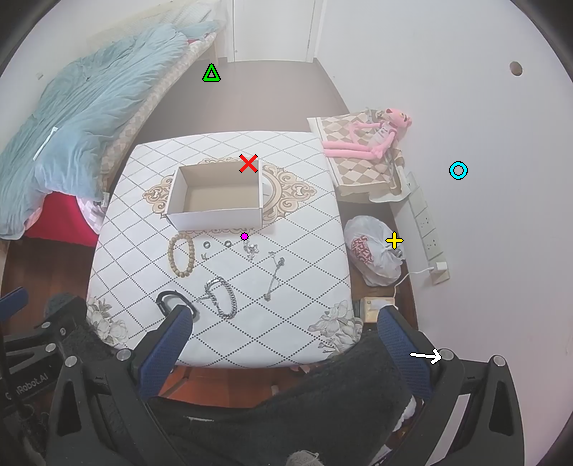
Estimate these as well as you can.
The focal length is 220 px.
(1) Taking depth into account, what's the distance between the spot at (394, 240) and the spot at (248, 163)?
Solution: 608 mm
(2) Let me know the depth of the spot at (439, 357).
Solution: 61 mm
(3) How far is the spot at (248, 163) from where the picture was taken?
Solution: 431 mm
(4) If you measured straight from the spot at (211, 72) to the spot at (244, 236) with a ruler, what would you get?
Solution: 2205 mm
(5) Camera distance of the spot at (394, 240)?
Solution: 761 mm
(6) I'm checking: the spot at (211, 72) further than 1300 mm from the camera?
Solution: yes
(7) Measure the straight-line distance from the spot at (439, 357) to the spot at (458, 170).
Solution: 705 mm
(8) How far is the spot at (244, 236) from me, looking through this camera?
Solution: 431 mm
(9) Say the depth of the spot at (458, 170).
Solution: 502 mm
